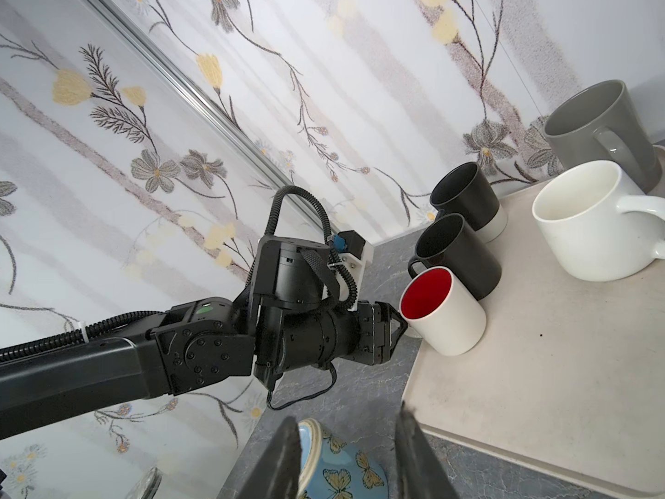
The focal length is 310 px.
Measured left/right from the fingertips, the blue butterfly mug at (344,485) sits 1 mm to the right.
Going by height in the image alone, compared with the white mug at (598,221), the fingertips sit lower.
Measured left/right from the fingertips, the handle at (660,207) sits 258 mm to the right.
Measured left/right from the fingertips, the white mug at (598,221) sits 235 mm to the right.
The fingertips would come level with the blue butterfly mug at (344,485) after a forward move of 128 mm.
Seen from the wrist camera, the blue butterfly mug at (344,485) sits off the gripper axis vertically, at 261 mm down.
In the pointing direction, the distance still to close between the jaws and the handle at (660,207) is 178 mm.
